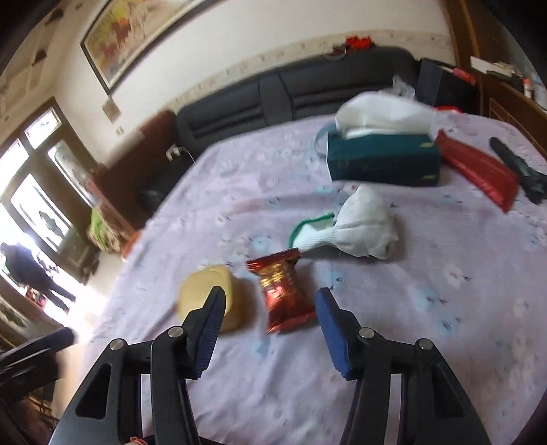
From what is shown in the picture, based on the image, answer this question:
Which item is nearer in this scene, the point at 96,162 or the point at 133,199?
the point at 133,199

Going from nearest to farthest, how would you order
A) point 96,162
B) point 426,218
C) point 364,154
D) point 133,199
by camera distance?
point 426,218 → point 364,154 → point 133,199 → point 96,162

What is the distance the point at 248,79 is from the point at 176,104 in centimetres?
85.0

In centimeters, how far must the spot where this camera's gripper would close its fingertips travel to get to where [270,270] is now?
5.4

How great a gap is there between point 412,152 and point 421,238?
0.322 ft

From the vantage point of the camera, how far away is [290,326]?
0.165m

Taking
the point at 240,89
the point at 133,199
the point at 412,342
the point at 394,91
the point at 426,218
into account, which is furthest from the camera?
the point at 133,199

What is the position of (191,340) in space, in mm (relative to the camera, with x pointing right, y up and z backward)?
(-30, -40, -72)

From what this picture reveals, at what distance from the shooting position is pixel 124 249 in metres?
1.204

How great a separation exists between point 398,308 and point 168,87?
2.163 meters

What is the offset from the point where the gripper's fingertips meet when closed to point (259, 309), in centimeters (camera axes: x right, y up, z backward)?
(-1.1, -3.3, -6.5)

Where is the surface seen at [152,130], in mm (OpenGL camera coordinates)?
(-1004, 924, -1436)

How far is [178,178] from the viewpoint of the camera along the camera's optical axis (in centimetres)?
143.5

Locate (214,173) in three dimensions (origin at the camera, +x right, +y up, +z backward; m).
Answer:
(-0.118, 0.140, -0.431)

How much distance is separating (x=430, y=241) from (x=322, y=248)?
0.381 feet

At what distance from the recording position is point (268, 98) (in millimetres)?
1103

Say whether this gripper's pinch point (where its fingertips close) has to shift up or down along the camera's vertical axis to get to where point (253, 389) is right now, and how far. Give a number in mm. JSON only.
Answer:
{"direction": "down", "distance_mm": 93}

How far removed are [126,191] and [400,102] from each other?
5.639 feet

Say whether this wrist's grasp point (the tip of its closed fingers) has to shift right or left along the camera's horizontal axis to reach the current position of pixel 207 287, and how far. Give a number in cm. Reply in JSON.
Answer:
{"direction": "left", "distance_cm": 6.2}

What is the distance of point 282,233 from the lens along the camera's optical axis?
0.806 ft

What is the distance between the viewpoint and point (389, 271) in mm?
167

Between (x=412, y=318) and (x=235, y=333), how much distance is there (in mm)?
161

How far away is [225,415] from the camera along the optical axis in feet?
0.438

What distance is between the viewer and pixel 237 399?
0.465 ft

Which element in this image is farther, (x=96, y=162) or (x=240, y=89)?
(x=96, y=162)

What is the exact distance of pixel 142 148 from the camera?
4.535 feet

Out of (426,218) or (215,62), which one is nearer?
(426,218)
